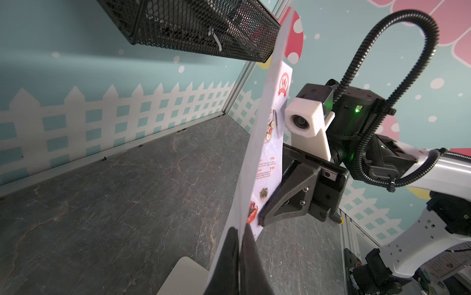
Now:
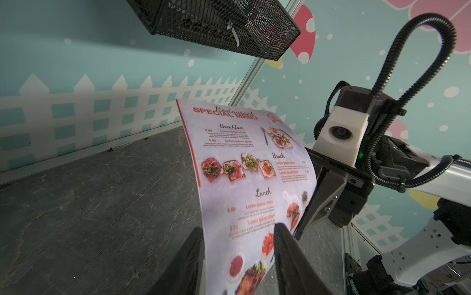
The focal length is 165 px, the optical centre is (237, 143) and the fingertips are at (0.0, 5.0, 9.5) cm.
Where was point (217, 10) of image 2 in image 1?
[196, 18]
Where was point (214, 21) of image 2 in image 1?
[194, 28]
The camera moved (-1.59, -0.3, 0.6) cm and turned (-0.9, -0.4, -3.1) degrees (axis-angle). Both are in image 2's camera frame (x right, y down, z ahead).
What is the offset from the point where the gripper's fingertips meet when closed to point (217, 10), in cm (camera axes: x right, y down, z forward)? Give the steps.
Match in image 1: (196, 18)
Lens distortion: small
With the camera's turn undone = (196, 18) rotated by (0.9, 0.4, 3.1) degrees = (204, 12)
Shift in x = 204 - 217 = -13 px
Pixels from centre = 204 - 237 = -33 px
Depth = (focal length * move right - pixels from centre * move ahead) / shift = (165 * (-1.59) - (-33) * 0.6) / (-13) = (-262.35 - (-19.8)) / (-13) = -242.55 / (-13) = 18.7 cm
Right of the camera ~ -2.3 cm
Down from the camera ~ -14.1 cm
Offset = (right, down, depth) - fingertips = (-2.3, -14.1, 18.7) - (0.0, 5.0, 9.5) = (-2.3, -19.1, 9.2) cm
Between the fingers? no
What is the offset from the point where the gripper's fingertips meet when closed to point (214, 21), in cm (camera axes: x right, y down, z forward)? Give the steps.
Match in image 1: (194, 28)
Lens distortion: small
With the camera's turn undone = (194, 28) rotated by (0.9, 0.4, 3.1) degrees = (201, 22)
Shift in x = 201 - 214 = -13 px
Pixels from centre = 201 - 237 = -36 px
Depth = (focal length * move right - pixels from centre * move ahead) / shift = (165 * (-1.59) - (-36) * 0.6) / (-13) = (-262.35 - (-21.6)) / (-13) = -240.75 / (-13) = 18.5 cm
Right of the camera ~ -2.6 cm
Down from the camera ~ -12.8 cm
Offset = (right, down, depth) - fingertips = (-2.6, -12.8, 18.5) - (0.0, 5.0, 9.5) = (-2.6, -17.8, 9.0) cm
Between the fingers? no
